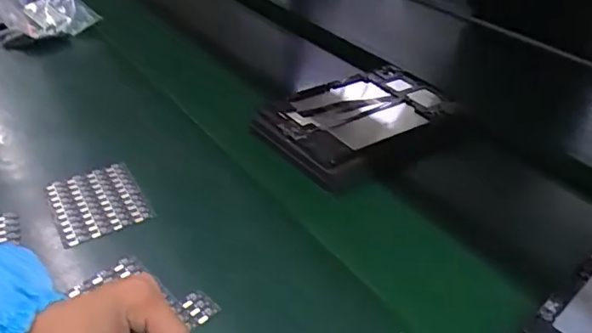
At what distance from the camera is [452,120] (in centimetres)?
63.1

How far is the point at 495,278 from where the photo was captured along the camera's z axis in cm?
46.1

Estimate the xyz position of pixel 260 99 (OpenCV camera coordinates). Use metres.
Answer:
(-0.045, -0.085, 0.644)

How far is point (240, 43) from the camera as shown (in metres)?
1.026

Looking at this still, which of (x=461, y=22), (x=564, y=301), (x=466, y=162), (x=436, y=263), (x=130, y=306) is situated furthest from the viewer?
(x=461, y=22)

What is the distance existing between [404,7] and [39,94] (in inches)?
30.82

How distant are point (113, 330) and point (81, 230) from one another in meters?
0.188

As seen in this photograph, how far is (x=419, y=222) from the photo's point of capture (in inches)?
19.59

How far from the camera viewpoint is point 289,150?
1.870 ft

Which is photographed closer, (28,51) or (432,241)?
(432,241)

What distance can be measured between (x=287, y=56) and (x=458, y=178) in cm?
37.7

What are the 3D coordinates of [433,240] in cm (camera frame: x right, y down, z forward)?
(13.0, 7.0, 47.9)

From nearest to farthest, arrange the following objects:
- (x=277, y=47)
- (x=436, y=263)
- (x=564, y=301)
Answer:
(x=564, y=301)
(x=436, y=263)
(x=277, y=47)

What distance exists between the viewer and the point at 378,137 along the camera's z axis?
0.600 metres

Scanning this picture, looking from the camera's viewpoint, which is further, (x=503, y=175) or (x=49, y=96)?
(x=49, y=96)

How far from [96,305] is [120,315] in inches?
0.67

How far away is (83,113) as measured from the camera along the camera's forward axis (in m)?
0.751

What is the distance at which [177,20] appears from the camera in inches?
47.97

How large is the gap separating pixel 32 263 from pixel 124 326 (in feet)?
0.319

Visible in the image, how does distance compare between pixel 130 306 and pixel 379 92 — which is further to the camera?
pixel 379 92

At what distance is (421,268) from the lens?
445mm

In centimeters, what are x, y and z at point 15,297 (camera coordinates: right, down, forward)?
(-18.2, 8.5, 32.9)

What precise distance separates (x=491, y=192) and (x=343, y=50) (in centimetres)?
34.4
